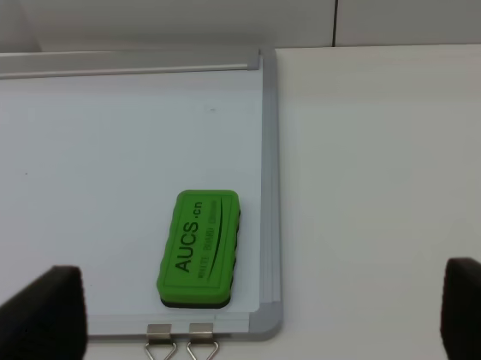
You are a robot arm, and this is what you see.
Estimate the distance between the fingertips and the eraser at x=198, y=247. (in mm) approximately 309 millimeters
